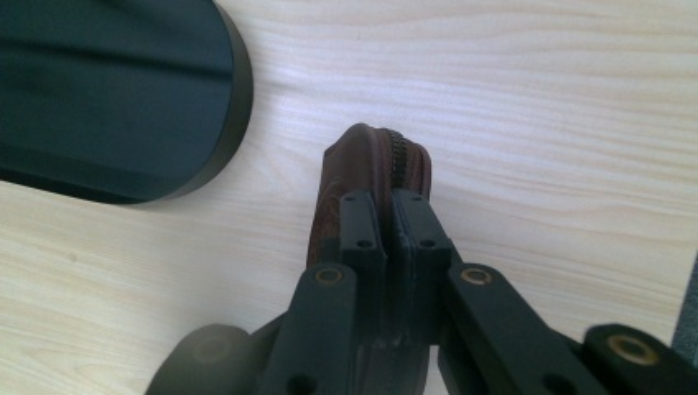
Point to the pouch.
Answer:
(374, 157)

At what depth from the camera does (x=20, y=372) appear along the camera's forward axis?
265 mm

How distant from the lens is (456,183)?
22.3 centimetres

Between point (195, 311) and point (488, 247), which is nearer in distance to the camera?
point (488, 247)

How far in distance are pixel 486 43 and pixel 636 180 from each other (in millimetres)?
121

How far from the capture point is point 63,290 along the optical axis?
0.845ft

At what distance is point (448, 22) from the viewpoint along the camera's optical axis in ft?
0.714

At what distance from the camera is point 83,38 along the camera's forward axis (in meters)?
0.242

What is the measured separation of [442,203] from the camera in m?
0.225

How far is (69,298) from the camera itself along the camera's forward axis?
25.7cm

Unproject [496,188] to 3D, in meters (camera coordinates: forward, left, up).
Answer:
(0.221, -0.091, 0.005)

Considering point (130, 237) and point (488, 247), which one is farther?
point (130, 237)

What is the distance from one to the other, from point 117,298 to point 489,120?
0.918ft

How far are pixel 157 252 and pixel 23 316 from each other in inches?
4.65

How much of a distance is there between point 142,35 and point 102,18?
3.1 centimetres

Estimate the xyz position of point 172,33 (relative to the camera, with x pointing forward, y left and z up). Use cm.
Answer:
(23.4, 11.6, 10.7)

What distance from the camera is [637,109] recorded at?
0.685 ft
